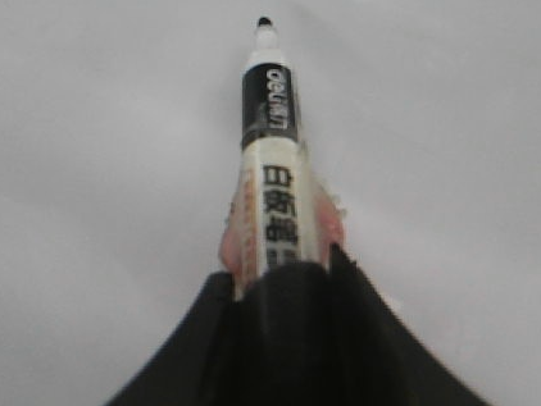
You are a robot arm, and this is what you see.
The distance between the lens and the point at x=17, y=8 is 263 mm.
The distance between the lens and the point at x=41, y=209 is 290 mm.
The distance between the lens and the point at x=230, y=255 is 125 mm.
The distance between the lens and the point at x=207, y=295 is 109 mm.
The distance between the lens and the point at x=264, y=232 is 119 mm.
